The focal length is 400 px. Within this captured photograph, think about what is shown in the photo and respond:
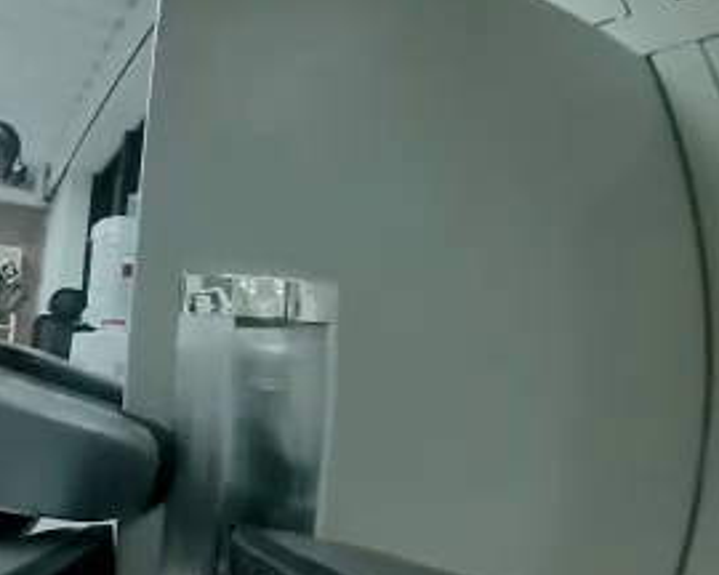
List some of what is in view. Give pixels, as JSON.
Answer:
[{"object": "metal handle plate", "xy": [248, 427]}, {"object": "door", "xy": [438, 267]}]

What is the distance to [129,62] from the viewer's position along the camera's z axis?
6.918 ft

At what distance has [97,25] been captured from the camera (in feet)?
6.56

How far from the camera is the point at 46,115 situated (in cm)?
266.8

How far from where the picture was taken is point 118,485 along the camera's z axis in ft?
0.24

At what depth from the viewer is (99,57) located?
2.26 m

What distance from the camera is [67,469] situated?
2.57 inches

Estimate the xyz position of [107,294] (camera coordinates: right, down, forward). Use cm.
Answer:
(-94.7, 0.9, 134.6)

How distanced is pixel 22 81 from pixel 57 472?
3.61 m

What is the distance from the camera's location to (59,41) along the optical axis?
200.6 centimetres

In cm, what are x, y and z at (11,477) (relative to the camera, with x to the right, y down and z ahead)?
(-7.1, 4.2, 5.8)

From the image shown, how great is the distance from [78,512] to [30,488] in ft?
0.04

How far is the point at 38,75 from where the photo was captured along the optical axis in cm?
222.3
